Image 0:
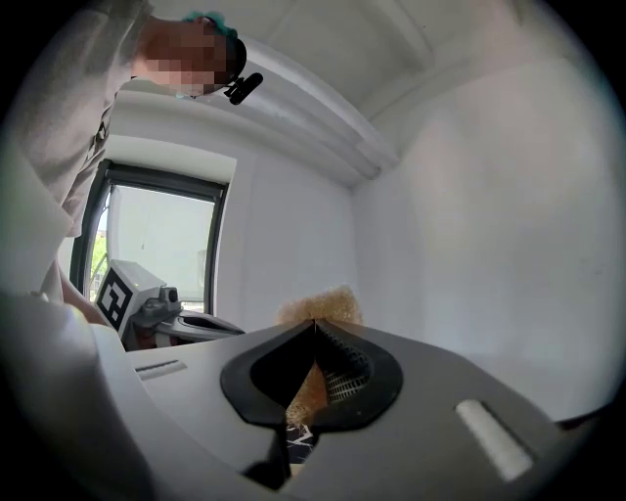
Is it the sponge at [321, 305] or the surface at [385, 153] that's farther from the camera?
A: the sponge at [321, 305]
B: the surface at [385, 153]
B
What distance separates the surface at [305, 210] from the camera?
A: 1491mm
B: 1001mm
B
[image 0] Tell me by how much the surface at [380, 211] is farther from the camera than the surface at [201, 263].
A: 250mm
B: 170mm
A
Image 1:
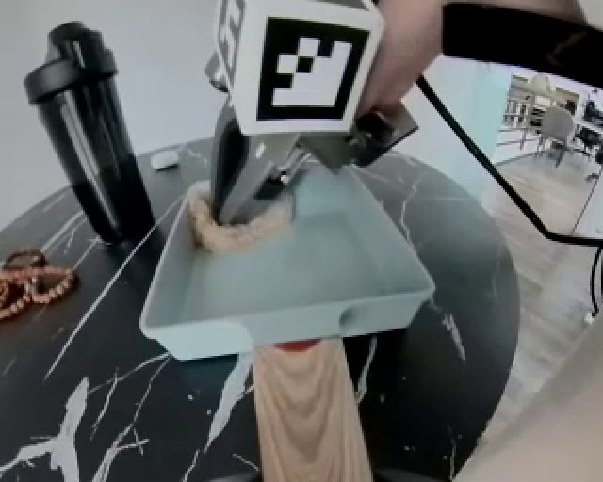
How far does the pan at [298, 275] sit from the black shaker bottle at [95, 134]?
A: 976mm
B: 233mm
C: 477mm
B
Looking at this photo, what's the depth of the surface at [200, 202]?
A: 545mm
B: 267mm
B
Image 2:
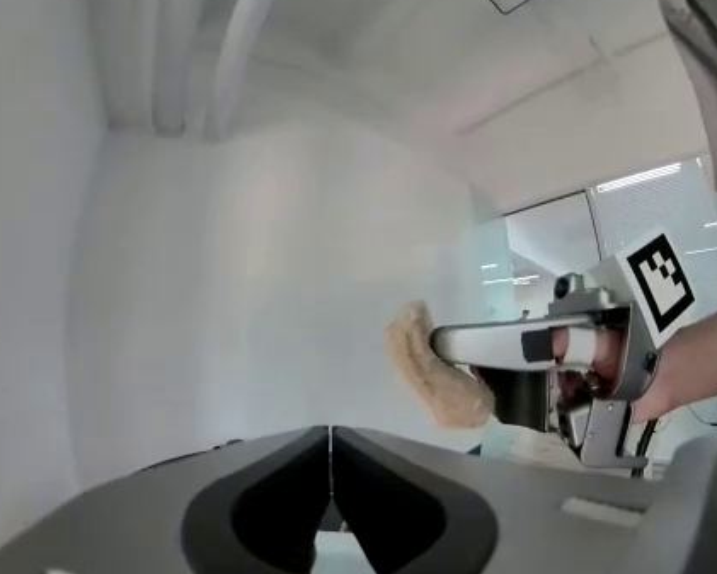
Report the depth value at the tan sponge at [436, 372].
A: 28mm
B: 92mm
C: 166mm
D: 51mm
C
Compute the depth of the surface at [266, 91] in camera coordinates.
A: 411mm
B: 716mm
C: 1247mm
C
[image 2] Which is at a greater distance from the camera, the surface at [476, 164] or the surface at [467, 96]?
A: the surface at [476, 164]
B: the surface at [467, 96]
A
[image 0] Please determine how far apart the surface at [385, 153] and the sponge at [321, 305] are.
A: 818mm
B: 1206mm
B
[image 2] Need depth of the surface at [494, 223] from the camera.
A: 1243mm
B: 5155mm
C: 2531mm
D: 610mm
C
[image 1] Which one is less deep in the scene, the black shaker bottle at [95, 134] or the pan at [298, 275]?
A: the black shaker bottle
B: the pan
B
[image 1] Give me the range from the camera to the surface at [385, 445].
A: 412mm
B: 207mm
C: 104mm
C
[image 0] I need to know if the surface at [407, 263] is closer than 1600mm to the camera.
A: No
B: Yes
B
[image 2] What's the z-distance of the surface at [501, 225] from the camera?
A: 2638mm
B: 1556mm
A
